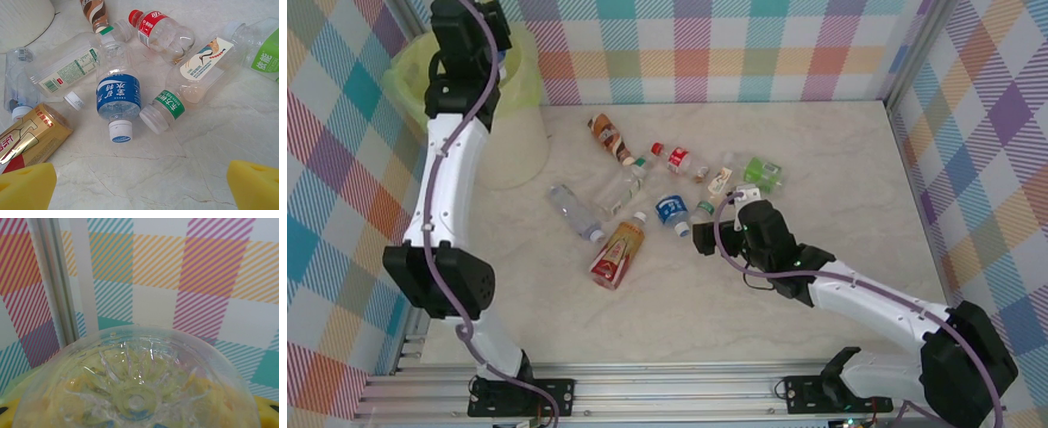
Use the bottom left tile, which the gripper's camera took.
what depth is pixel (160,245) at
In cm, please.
28.2 cm
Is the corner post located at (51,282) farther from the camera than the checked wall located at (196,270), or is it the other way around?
the corner post
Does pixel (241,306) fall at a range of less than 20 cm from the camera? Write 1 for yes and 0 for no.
0
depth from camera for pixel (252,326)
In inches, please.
11.7 in
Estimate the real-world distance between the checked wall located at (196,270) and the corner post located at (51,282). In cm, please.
28.3 cm
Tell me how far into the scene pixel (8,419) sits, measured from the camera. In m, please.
0.055 m
